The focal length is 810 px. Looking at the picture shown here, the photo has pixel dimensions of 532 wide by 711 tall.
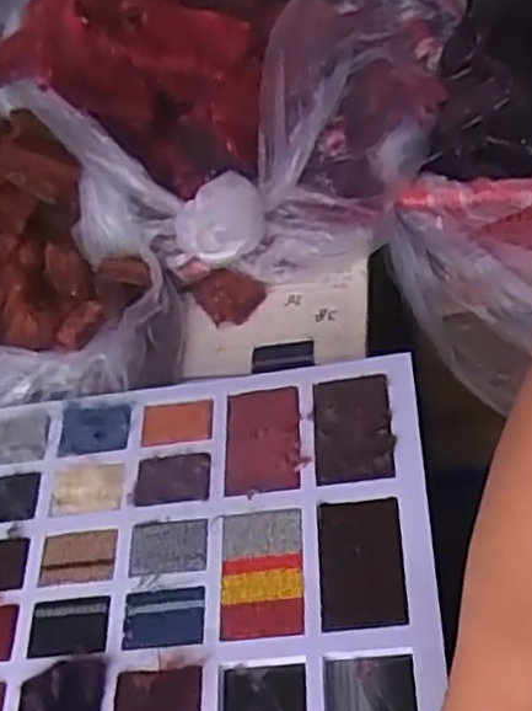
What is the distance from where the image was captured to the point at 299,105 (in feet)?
2.425

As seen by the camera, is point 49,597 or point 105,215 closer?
point 49,597

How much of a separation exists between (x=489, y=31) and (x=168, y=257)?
0.380 m

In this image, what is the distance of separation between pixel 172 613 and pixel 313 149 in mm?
427

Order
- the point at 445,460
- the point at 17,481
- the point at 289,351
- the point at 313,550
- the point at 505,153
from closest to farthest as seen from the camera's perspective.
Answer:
the point at 313,550 → the point at 17,481 → the point at 289,351 → the point at 505,153 → the point at 445,460

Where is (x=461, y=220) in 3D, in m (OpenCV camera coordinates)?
(0.190, -0.128, 0.797)

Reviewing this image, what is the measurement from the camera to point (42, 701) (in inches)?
19.16

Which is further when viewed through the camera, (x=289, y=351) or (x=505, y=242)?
(x=505, y=242)

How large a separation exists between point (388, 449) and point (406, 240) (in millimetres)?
330

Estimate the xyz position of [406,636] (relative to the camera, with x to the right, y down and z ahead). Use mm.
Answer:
(87, 174, 480)

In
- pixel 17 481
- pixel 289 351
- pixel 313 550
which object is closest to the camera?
pixel 313 550

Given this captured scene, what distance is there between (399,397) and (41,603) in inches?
11.27

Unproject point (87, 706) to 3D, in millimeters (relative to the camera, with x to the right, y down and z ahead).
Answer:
(-111, 217, 485)

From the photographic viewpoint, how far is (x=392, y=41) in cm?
81.3

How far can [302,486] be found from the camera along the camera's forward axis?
55.2cm

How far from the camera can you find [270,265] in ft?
2.377

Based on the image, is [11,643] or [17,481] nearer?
[11,643]

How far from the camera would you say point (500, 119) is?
81.4 cm

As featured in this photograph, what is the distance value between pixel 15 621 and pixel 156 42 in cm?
51.1

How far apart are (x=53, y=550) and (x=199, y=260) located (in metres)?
0.284

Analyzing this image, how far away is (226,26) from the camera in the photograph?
77.3 centimetres

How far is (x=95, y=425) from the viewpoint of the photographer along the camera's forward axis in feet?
2.035

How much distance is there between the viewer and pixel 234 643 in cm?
49.2
